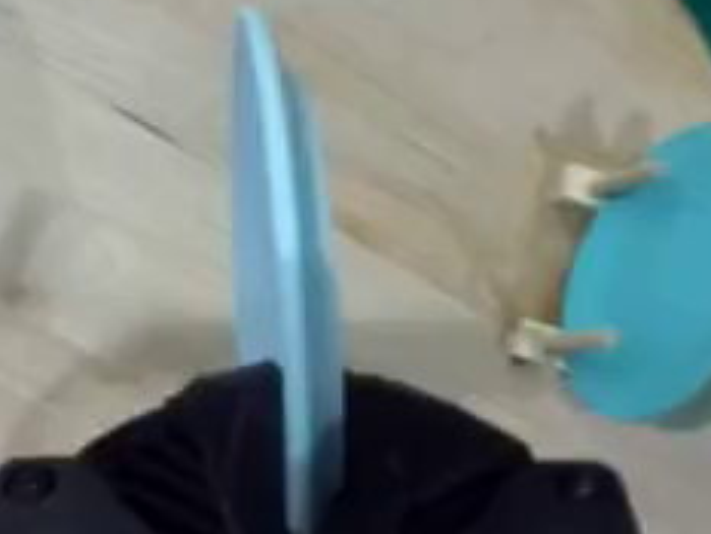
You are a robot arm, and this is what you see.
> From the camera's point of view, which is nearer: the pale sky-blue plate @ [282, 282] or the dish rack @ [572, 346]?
pale sky-blue plate
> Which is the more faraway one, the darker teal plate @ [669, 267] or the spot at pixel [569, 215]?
spot at pixel [569, 215]
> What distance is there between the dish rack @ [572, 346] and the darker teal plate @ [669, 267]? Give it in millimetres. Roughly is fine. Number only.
51
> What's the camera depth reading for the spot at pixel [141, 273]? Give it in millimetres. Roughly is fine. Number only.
442
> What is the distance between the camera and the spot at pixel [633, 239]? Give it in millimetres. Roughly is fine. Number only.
436
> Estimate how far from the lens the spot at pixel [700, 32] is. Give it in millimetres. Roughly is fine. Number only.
498
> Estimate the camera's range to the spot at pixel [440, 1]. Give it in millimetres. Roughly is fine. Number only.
475
